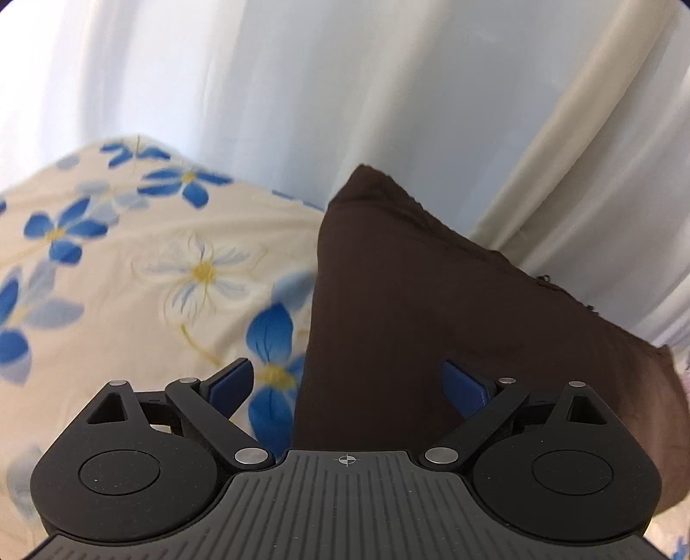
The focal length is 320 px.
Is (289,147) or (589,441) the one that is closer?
(589,441)

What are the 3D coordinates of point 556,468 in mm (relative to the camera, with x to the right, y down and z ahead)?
(45, 38, 48)

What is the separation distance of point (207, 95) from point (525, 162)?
391 mm

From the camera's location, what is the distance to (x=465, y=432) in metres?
0.068

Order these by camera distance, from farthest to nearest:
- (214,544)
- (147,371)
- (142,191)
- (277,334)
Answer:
(142,191)
(277,334)
(147,371)
(214,544)

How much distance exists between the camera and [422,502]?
47mm

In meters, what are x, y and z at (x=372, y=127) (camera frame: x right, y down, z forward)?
(0.030, -0.181, 0.320)

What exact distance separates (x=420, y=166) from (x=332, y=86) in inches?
5.38

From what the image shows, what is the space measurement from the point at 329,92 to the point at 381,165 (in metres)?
0.105

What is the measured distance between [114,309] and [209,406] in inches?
5.81

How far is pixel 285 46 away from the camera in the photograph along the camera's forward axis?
10.59 inches

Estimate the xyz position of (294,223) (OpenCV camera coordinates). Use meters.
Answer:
(-0.049, -0.065, 0.302)

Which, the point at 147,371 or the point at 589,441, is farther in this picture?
the point at 147,371

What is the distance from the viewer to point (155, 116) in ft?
1.076

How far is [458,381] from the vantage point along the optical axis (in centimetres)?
11.6

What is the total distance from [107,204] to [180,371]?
19.5 cm

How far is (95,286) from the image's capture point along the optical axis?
17.2cm

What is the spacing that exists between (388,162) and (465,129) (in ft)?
0.322

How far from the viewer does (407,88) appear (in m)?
0.285

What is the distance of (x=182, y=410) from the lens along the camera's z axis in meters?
0.074

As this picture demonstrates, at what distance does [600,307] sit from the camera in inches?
17.38

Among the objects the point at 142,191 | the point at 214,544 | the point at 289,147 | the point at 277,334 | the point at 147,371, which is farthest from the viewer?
the point at 289,147

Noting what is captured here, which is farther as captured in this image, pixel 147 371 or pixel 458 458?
pixel 147 371
